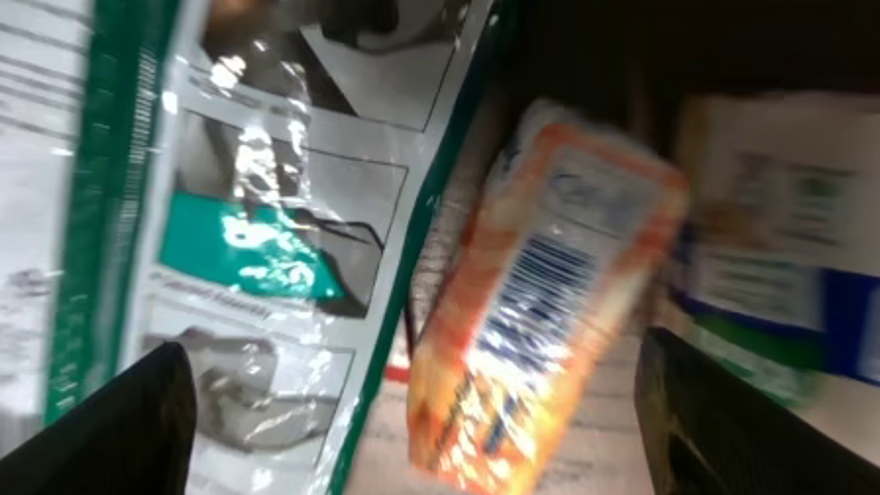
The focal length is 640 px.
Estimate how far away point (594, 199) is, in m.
0.112
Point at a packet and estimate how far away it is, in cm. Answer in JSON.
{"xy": [584, 205], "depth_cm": 11.2}
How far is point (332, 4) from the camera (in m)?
0.128
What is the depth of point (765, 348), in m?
0.103
